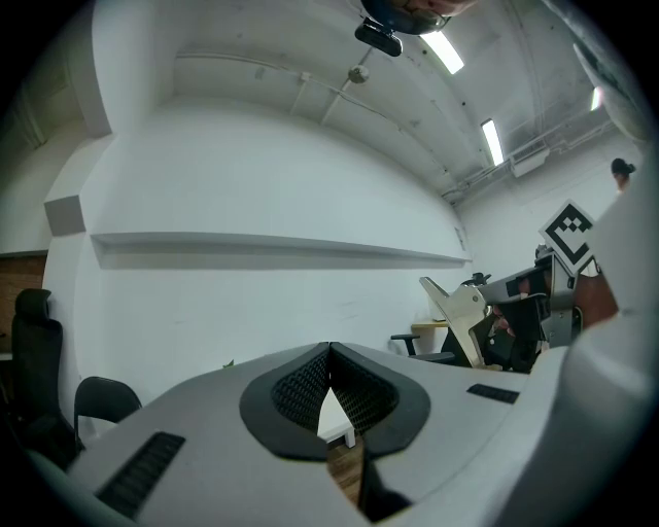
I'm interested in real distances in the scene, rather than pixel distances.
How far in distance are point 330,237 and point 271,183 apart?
562 millimetres

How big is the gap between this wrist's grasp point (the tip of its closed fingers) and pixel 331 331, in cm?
102.8

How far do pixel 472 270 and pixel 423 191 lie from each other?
2.510m

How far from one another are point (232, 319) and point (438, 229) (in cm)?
295.3

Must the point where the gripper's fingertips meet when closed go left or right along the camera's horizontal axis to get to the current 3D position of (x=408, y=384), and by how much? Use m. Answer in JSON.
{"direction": "right", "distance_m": 0.027}

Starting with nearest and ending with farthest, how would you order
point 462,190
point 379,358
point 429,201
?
point 379,358, point 429,201, point 462,190

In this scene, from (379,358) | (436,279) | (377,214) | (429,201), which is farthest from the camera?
(429,201)

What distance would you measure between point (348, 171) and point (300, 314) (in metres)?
1.443

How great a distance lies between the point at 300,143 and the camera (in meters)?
1.256

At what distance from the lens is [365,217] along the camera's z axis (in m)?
1.338

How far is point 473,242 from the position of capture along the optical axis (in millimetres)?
3180

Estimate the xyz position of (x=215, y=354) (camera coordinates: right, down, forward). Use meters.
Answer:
(-0.625, 0.496, 0.670)

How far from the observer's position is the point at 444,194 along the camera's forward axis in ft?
10.386

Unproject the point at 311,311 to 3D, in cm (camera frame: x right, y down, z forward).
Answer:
(-12.2, 32.0, 103.0)

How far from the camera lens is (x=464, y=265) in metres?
3.171

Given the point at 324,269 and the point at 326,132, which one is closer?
the point at 324,269

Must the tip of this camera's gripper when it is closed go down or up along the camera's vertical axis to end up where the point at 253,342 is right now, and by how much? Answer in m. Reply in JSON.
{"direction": "down", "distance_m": 0.398}

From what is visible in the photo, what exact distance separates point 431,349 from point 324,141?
108.85 inches

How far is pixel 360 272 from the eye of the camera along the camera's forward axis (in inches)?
53.34

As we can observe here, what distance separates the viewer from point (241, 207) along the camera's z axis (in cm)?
82.3

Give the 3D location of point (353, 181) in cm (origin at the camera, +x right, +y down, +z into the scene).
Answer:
(24.4, -83.7, 143.7)

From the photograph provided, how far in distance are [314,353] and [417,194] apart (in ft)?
9.632

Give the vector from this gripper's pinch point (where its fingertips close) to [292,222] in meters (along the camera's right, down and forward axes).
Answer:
(-0.241, -0.323, 0.851)

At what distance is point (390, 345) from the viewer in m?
1.274

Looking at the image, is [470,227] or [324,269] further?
[470,227]

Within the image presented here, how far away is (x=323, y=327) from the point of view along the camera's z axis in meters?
1.032

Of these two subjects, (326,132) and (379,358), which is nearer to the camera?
(379,358)
